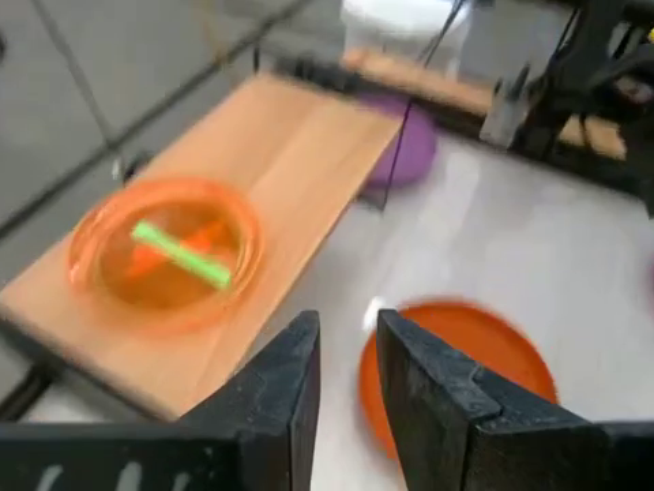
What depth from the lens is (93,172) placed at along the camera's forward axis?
1779 mm

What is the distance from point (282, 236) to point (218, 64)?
88.30 inches

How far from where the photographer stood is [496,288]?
0.555 m

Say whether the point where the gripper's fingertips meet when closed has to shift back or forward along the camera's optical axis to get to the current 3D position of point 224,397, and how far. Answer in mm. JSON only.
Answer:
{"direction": "back", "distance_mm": 48}

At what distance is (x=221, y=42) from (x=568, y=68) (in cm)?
229.4

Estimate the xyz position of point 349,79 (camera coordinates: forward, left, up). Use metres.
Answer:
(0.787, -0.040, 0.294)

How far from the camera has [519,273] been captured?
1.881ft

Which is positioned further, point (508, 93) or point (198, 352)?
point (508, 93)

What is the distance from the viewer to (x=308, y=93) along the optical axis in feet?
1.741

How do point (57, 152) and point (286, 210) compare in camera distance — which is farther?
point (57, 152)

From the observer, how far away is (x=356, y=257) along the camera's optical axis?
1.872 feet

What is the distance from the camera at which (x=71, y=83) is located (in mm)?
2165

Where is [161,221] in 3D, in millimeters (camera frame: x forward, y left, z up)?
(383, 146, 21)

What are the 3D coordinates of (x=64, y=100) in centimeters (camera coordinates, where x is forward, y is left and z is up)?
(207.6, 126.3, 70.0)

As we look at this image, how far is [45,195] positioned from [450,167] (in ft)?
5.330

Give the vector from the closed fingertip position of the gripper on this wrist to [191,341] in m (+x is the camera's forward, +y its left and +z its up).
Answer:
(0.213, 0.107, -0.051)

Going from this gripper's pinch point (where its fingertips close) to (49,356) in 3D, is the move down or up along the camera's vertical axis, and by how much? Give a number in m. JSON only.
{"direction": "down", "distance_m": 0.066}

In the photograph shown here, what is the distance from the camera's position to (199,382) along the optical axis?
305 mm

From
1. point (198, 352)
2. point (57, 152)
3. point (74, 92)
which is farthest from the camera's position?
point (74, 92)

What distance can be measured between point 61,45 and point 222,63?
0.851 meters

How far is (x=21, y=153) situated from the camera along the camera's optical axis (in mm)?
1833

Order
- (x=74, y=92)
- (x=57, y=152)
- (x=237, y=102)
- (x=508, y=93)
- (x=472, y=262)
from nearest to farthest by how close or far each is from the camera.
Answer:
(x=237, y=102)
(x=472, y=262)
(x=508, y=93)
(x=57, y=152)
(x=74, y=92)

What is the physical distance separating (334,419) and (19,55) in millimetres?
2744

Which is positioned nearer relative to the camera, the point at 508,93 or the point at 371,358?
the point at 371,358

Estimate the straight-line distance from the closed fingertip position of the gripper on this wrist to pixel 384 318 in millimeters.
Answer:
13

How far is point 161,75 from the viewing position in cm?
225.0

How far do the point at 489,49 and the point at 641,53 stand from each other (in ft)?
6.264
